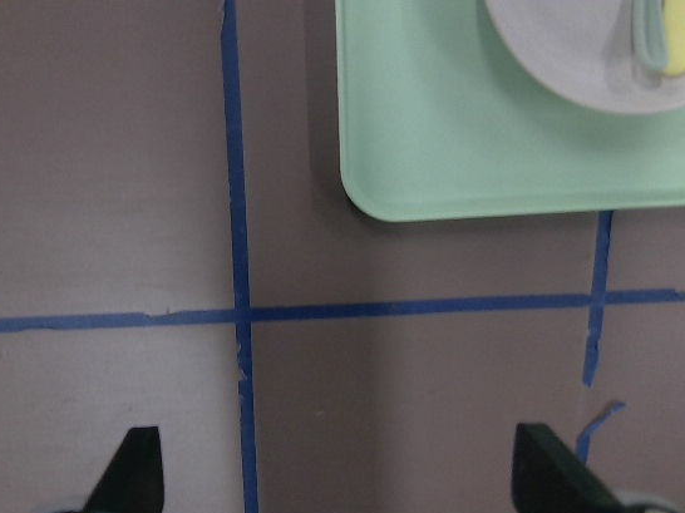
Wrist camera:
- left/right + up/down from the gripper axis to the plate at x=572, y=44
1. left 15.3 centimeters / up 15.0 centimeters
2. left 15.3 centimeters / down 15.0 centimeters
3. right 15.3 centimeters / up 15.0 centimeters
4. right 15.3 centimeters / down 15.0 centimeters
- 3.
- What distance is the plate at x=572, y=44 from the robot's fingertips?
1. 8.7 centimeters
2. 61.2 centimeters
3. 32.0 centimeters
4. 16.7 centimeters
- 3.
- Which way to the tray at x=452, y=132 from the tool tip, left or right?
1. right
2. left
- 1.
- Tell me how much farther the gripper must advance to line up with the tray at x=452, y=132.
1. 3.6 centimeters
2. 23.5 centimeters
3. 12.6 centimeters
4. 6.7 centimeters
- 2.
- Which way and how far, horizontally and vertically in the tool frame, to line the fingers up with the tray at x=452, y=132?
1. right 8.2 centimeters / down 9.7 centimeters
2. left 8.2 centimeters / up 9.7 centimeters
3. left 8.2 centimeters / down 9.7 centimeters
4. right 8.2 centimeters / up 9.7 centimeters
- 4.
